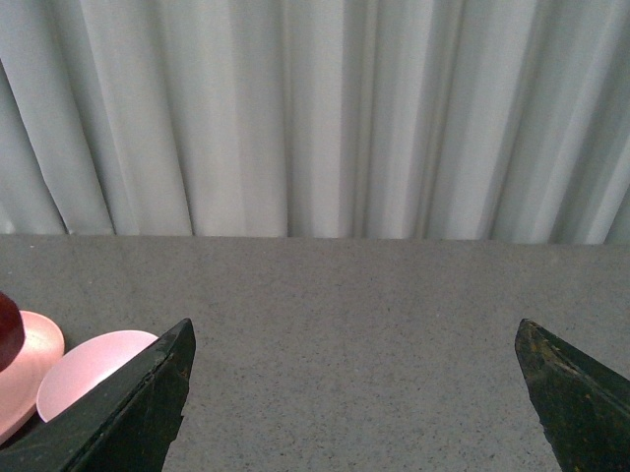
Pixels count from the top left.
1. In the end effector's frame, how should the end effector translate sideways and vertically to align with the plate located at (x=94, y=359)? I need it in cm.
left by 25.3 centimetres / down by 26.0 centimetres
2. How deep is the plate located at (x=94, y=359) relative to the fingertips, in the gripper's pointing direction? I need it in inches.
about 9.1 inches
